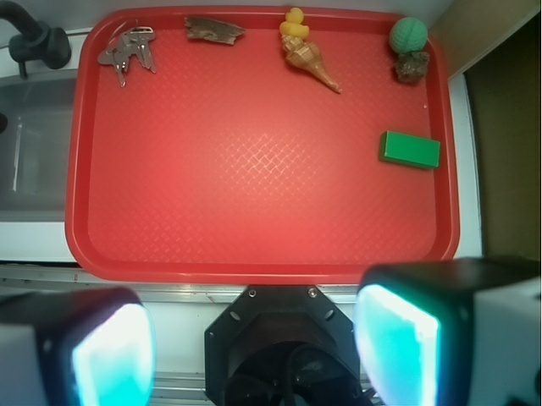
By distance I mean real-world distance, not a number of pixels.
Distance of the point at (x=525, y=76) relative to the point at (x=188, y=168)? The distance separating the point at (x=188, y=168) and the point at (x=525, y=76) is roughly 14.1 inches.
Along the viewing direction, how far away is the point at (x=525, y=76)? The estimated depth of the point at (x=525, y=76) from the camera is 9.5 inches.
What distance separates the point at (x=377, y=85) from the point at (x=351, y=59)? Measured in 3D, the distance from the point at (x=377, y=85) to the point at (x=351, y=59) is 1.7 inches.
In this picture, how far from the camera is the point at (x=351, y=59)? In camera coordinates, the point at (x=351, y=59) has a depth of 12.4 inches.
From the point at (x=439, y=185), how far is the point at (x=478, y=116)? The actual distance between the point at (x=439, y=185) and the point at (x=478, y=116) is close to 4.1 inches.
Could you estimate how far the point at (x=439, y=185) is from the camera? The point at (x=439, y=185) is at a depth of 11.8 inches.
what is distance of the point at (x=188, y=168) to the camera The image puts the point at (x=188, y=168) at a depth of 11.9 inches.
Under 4.8 inches from the camera, the point at (x=442, y=223)? True or false? false
